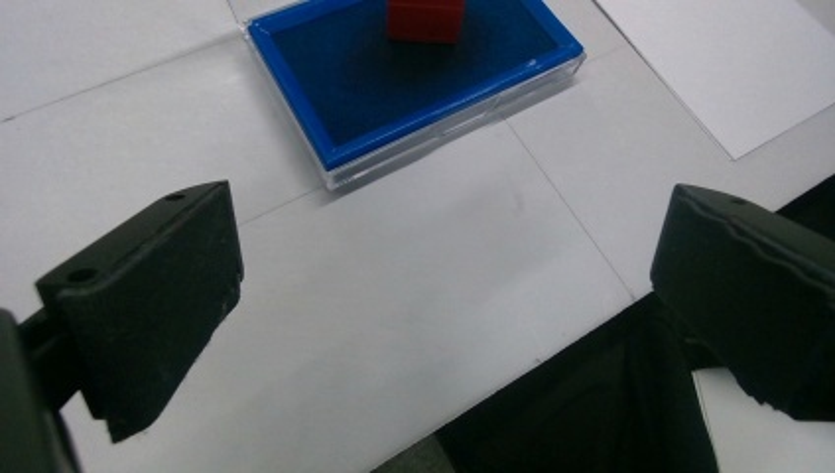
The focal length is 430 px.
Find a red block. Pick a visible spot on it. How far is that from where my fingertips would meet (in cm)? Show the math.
Where the fingertips would meet: at (436, 218), depth ≈ 10.8 cm
Red block: at (422, 20), depth ≈ 18.6 cm
Forward = object depth - fingertip depth = 18.6 - 10.8 = 7.8 cm
Right of the fingertips ≈ -0.3 cm
Down from the fingertips ≈ -9.0 cm
Distance = √(forward² + right² + down²) = √(7.8² + (-0.3)² + (-9.0)²) = 11.9 cm
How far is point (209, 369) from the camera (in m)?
0.15
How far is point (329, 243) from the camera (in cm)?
17.3
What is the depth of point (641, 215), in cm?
18.9
